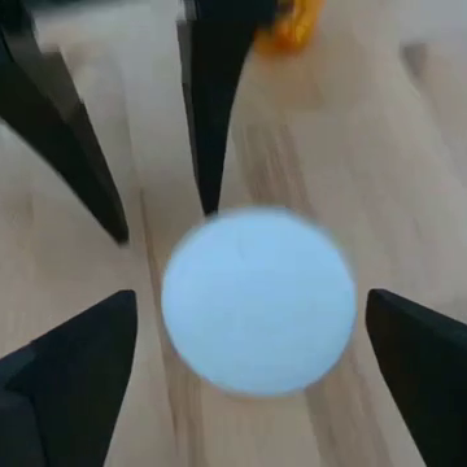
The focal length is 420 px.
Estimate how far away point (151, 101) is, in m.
0.204
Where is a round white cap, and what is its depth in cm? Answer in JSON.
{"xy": [260, 301], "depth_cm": 9.3}
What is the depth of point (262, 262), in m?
0.097
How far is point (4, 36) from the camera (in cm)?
10.9
